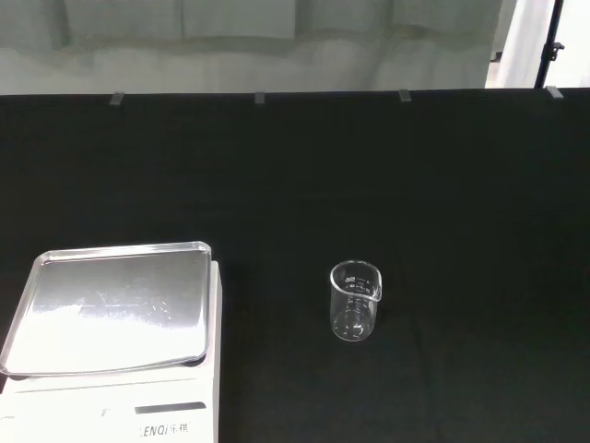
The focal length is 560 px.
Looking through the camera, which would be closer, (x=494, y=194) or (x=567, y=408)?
(x=567, y=408)

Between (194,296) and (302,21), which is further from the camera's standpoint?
(302,21)

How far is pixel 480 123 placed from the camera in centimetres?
97.4

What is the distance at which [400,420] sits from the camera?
0.546m

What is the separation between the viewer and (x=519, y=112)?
100.3cm

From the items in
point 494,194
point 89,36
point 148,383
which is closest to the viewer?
point 148,383

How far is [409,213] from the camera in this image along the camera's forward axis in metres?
0.785

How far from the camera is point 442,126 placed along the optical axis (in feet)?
3.157

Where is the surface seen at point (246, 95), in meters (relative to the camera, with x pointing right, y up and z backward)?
(-0.094, 0.235, -1.041)

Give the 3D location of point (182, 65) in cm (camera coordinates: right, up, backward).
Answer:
(-25.7, 35.2, -127.1)

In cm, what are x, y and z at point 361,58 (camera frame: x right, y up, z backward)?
(14.6, 37.3, -128.6)

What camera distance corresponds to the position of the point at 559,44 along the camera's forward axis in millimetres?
1300

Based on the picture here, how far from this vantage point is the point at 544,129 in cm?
95.8

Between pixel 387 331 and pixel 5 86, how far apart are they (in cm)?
108.6

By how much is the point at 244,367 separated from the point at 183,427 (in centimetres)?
11.2

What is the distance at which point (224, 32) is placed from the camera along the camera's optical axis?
1.228 m

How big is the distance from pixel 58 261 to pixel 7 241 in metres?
0.184

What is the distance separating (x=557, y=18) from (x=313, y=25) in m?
0.542

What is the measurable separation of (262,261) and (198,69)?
0.715 metres

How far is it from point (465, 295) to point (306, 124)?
43.2 centimetres

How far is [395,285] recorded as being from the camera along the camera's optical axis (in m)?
0.680

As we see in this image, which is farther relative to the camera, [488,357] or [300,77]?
[300,77]

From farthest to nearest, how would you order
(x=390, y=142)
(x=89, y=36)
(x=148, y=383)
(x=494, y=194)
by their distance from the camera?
(x=89, y=36), (x=390, y=142), (x=494, y=194), (x=148, y=383)
